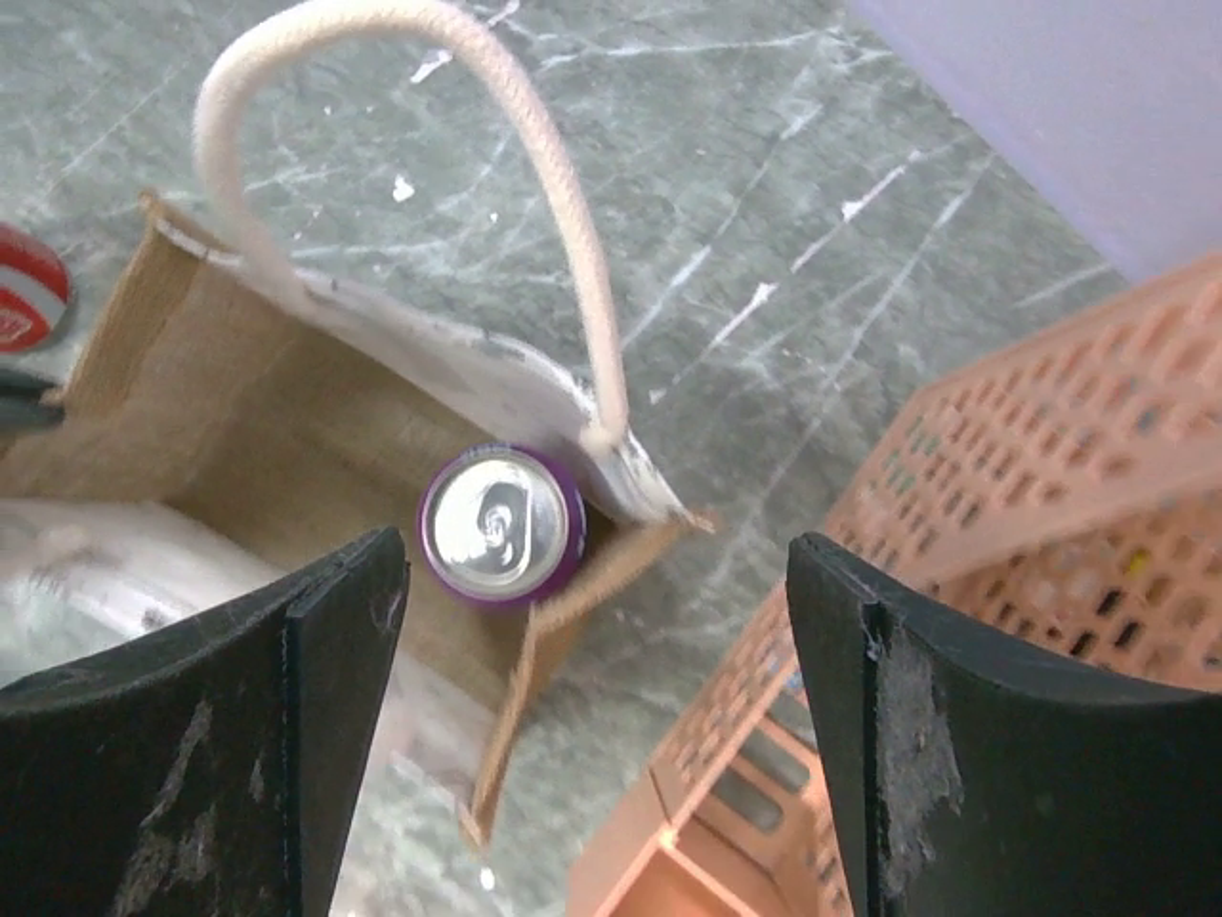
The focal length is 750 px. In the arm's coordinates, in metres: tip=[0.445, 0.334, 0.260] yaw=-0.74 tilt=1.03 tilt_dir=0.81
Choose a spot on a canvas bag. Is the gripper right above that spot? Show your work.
Canvas bag: at (277, 402)
Where the gripper would land: (598, 555)
Offset right in the picture ≈ -0.168 m
Offset up in the picture ≈ 0.078 m
Picture right, in the arm's axes = (cos(yaw), sin(yaw)) = (cos(-0.74), sin(-0.74)) = (0.738, -0.674)
Picture up, in the arm's axes = (-sin(yaw), cos(yaw)) = (0.674, 0.738)
Move = offset right × picture right + offset up × picture up = -0.168 × (0.738, -0.674) + 0.078 × (0.674, 0.738) = (-0.071, 0.171) m
Target = tip + move = (0.445, 0.334) + (-0.071, 0.171) = (0.374, 0.505) m
Length of the move = √((-0.071)² + 0.171²) = 0.185 m
Lined up (within 0.02 m)? 0.185 ≥ 0.02, so no
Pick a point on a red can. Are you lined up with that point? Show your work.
Red can: at (35, 285)
Where the gripper would land: (598, 555)
Offset right in the picture ≈ -0.278 m
Offset up in the picture ≈ 0.128 m
Picture right, in the arm's axes = (cos(yaw), sin(yaw)) = (cos(-0.74), sin(-0.74)) = (0.738, -0.674)
Picture up, in the arm's axes = (-sin(yaw), cos(yaw)) = (0.674, 0.738)
Move = offset right × picture right + offset up × picture up = -0.278 × (0.738, -0.674) + 0.128 × (0.674, 0.738) = (-0.119, 0.282) m
Target = tip + move = (0.445, 0.334) + (-0.119, 0.282) = (0.326, 0.616) m
Length of the move = √((-0.119)² + 0.282²) = 0.306 m
Lined up (within 0.02 m)? 0.306 ≥ 0.02, so no
